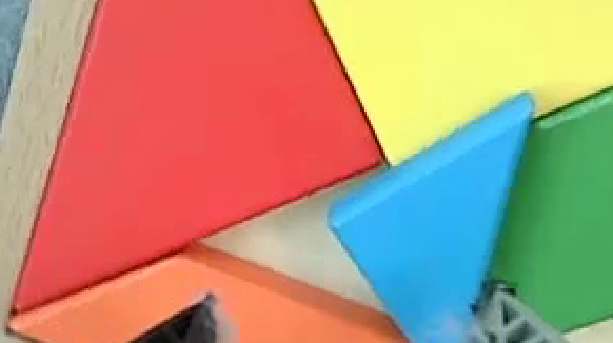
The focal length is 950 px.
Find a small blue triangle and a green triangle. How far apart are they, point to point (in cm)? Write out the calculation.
Small blue triangle: at (443, 230), depth ≈ 13.6 cm
Green triangle: at (590, 211), depth ≈ 14.0 cm
Offset across the image ≈ 2.3 cm
Depth offset = 14.0 - 13.6 = 0.4 cm
Distance = √(offset across the image² + depth offset²) = √(2.3² + 0.4²) = 2.3 cm
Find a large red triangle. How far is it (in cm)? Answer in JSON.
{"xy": [201, 62], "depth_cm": 14.1}
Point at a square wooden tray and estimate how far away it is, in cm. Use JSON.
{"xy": [47, 62], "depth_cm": 14.5}
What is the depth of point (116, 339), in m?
0.16
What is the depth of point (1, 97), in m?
0.16
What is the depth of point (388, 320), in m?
0.15
